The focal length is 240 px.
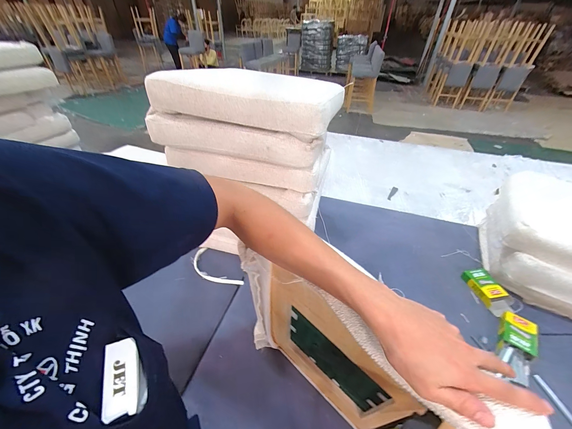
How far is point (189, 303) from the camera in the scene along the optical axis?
2.485ft

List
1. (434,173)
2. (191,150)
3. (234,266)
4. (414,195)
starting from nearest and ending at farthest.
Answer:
(191,150), (234,266), (414,195), (434,173)

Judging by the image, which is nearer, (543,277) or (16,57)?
(543,277)

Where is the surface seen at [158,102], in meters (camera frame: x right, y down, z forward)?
(-0.306, -0.271, 0.585)

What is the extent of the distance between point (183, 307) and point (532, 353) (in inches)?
38.50

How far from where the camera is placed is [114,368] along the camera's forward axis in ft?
0.675

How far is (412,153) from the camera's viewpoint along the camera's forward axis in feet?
6.153

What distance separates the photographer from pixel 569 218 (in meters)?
0.869

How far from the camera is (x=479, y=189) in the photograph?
1.512 m

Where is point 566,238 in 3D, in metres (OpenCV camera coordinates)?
(1.008, 0.087, 0.876)

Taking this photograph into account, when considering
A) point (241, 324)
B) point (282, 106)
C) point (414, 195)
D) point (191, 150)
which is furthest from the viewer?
point (414, 195)

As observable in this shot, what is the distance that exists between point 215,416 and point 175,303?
0.320 m

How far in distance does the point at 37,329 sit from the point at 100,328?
4.6 centimetres

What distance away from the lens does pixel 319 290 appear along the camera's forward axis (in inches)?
12.41

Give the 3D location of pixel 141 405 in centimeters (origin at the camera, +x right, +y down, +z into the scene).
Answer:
(-11.4, 15.1, 19.2)

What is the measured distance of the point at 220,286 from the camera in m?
0.809

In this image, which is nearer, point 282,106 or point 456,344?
point 456,344

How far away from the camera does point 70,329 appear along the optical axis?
0.187m

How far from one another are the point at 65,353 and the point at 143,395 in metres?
0.067

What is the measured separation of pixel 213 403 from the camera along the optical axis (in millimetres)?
586

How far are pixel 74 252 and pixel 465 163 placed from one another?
2.199m

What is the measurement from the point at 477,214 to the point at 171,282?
5.187ft

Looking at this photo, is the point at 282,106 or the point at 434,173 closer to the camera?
the point at 282,106
